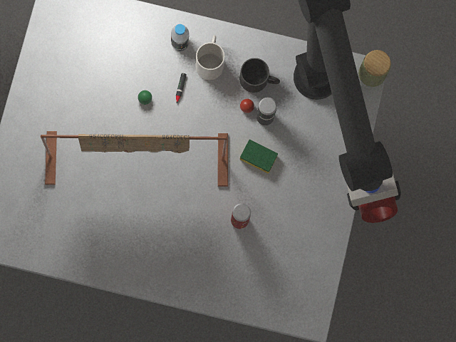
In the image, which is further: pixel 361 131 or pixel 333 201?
pixel 333 201

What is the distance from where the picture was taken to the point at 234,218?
3922 mm

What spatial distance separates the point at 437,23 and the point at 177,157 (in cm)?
130.2

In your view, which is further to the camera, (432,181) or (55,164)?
(432,181)

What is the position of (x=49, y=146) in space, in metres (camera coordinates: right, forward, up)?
(-0.526, 4.067, 0.072)

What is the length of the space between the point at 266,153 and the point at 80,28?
677 millimetres

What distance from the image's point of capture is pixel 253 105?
4092 millimetres

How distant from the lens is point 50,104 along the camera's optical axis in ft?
13.471

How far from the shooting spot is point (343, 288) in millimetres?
4691

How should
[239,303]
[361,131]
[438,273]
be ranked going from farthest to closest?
[438,273] → [239,303] → [361,131]

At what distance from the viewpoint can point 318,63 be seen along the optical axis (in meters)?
3.927

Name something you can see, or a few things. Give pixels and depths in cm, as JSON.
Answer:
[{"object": "can", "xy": [241, 216], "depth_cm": 392.0}, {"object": "mug", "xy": [256, 75], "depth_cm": 414.2}]

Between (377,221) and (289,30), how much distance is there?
44.70 inches

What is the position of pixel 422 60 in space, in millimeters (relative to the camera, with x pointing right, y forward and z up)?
(687, 4868, 388)

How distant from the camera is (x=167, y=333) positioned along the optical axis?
4.640m

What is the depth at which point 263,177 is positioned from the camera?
408.2cm

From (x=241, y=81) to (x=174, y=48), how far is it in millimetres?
226

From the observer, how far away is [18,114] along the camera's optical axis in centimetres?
409.6
